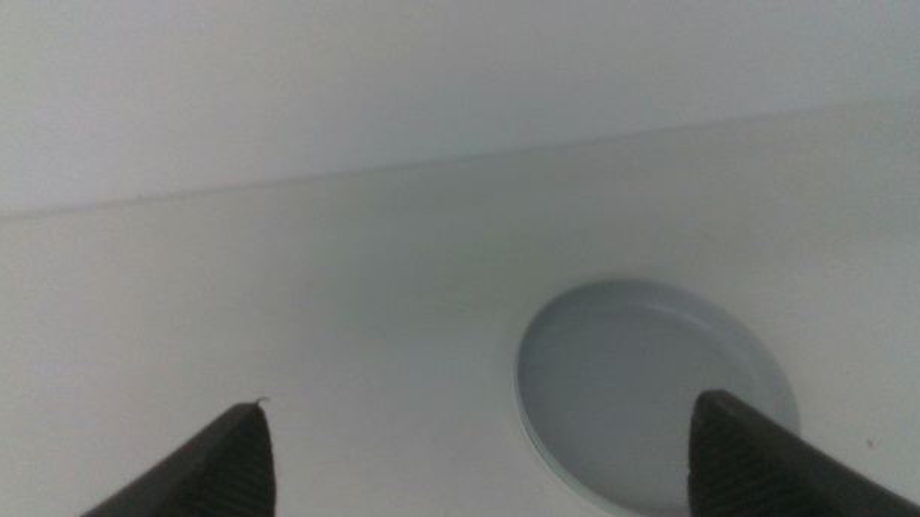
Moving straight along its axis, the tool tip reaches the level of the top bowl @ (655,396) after thirty-two centimetres.
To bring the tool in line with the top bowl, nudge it right.
